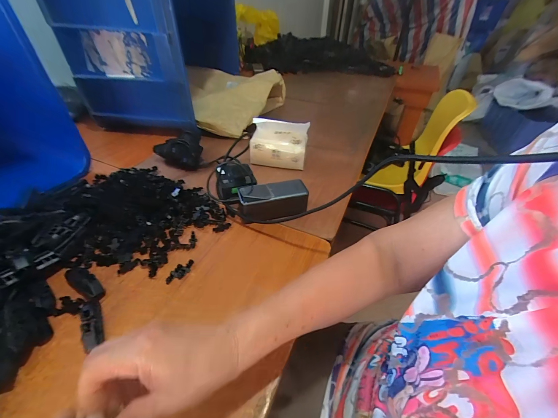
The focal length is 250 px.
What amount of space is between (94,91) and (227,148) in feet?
1.27

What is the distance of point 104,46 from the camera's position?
62.2cm

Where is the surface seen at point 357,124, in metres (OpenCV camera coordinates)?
(0.352, -0.384, 1.139)

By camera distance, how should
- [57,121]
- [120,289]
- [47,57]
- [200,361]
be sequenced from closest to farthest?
[200,361], [120,289], [57,121], [47,57]

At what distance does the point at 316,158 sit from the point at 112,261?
1.624ft

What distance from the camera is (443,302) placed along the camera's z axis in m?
0.23

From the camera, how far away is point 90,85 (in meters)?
0.68

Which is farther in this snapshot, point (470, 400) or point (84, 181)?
point (84, 181)

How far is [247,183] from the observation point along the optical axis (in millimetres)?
499

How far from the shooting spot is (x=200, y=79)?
3.377 ft

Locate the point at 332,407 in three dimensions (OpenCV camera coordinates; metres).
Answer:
(0.074, 0.272, 0.345)

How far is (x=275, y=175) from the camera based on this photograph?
61.9cm

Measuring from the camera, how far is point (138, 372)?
0.657 feet

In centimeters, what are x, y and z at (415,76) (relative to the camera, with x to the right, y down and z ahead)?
(76.1, -74.0, 140.6)

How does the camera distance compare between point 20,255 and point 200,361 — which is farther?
point 20,255

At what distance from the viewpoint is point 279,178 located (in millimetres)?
614

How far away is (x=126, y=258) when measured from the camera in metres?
0.41

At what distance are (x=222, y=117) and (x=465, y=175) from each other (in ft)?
5.96

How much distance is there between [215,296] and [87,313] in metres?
0.16

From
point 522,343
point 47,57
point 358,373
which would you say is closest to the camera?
point 522,343

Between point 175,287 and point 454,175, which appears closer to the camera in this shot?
point 175,287

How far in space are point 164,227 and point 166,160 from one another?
0.822ft

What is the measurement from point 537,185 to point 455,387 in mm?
152
